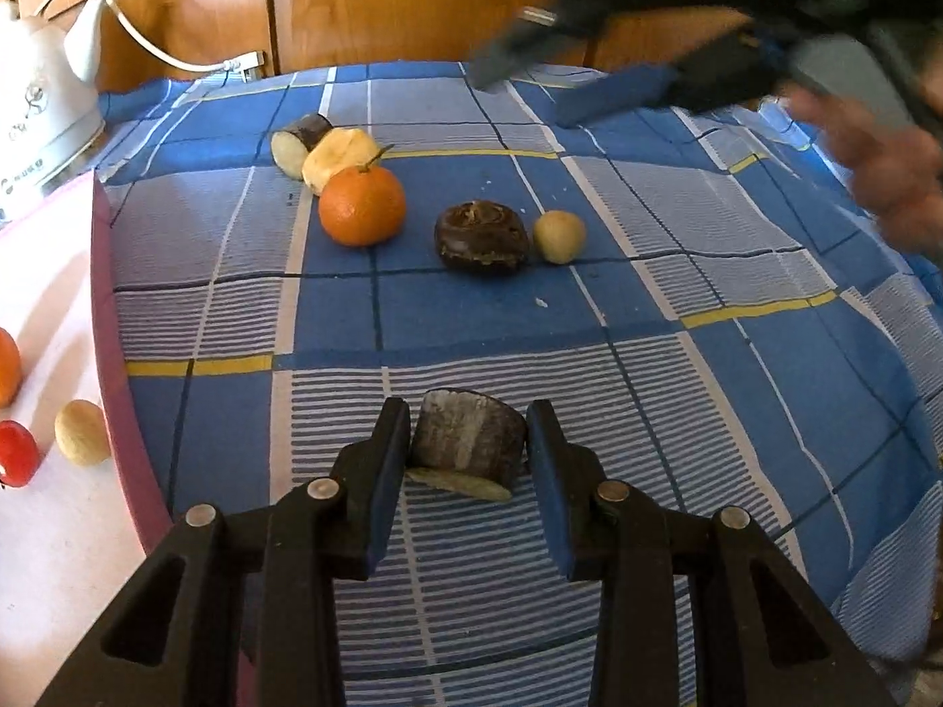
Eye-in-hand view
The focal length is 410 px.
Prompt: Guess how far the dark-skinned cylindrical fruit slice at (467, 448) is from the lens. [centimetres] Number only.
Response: 10.1

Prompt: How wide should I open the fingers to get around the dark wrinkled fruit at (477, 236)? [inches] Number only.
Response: 1.7

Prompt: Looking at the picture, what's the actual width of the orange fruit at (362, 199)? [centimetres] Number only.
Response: 4.1

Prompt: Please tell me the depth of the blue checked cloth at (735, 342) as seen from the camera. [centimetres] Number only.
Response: 17.5

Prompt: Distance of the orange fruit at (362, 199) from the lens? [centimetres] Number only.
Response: 17.6

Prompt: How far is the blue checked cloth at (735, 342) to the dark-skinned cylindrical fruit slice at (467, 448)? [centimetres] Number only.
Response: 15.5

